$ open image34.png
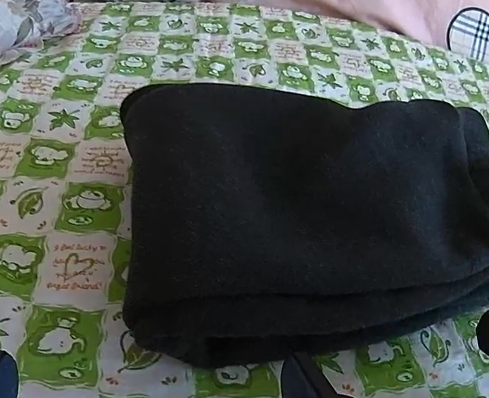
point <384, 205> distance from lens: 17.8 cm
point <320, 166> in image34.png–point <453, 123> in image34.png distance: 11.2 cm
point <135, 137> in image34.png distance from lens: 19.6 cm
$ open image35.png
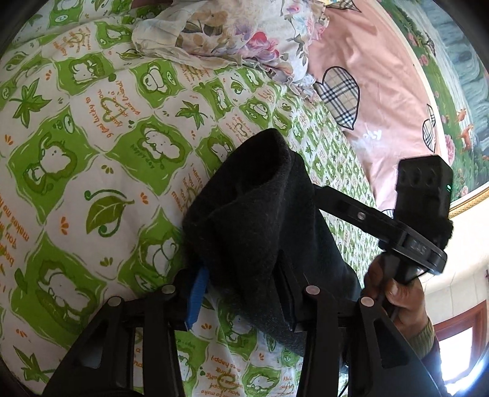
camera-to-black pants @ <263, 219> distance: 9.0 cm
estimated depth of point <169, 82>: 11.7 cm
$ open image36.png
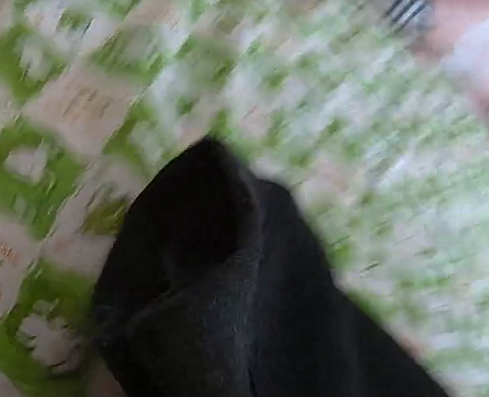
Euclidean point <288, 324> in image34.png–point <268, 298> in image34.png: 1.4 cm
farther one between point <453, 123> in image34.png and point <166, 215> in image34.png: point <453, 123> in image34.png
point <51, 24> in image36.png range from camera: 19.2 cm
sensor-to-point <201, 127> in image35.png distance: 13.1 cm
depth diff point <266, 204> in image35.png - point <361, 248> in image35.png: -36.7 cm
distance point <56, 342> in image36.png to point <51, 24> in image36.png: 15.8 cm
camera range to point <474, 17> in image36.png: 45.1 cm
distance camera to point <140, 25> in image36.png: 23.0 cm
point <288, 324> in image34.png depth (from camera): 14.2 cm
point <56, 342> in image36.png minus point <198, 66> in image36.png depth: -12.2 cm
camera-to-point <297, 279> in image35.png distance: 8.4 cm
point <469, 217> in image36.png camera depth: 40.5 cm
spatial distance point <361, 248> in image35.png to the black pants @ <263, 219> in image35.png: 51.7 cm
